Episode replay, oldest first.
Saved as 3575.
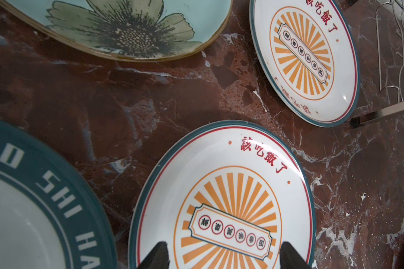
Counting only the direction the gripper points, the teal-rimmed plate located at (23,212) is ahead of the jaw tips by 1.9 centimeters.
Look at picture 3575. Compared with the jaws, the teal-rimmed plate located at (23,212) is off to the left.
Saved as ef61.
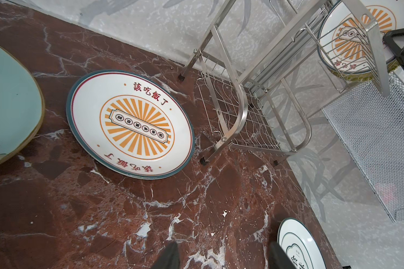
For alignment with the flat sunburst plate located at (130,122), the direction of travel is left.
